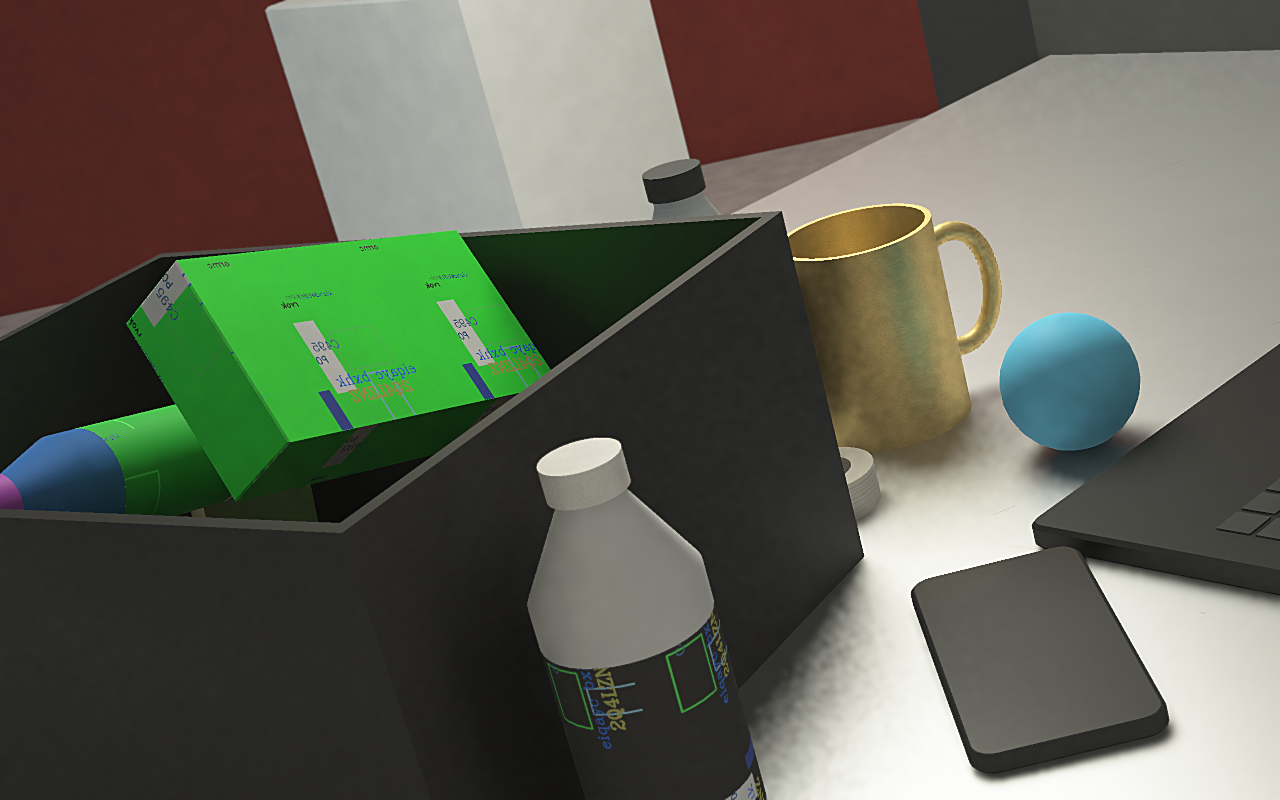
Between the bottle seen at (634, 642) and the ball seen at (1069, 381), how far is it in mm? Answer in JSON.
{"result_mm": 346}
How far off is the mug seen at (890, 321) from the box seen at (332, 355) in mm? Answer in JSON.
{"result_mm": 307}
Report the depth difference of the box seen at (332, 355) with respect to the bottle seen at (634, 642). I need it in mm. Answer in JSON.
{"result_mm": 167}
Along the viewing direction, how far away is the ball seen at (1069, 381) in mm? Answer in JSON.
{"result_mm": 958}
Which sits further from the lens, the mug seen at (890, 321) or the spot at pixel (298, 568)? Answer in JSON.
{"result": "mug seen at (890, 321)"}
What's the depth to the spot at pixel (25, 110) in mm? Answer in JSON.
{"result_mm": 4680}
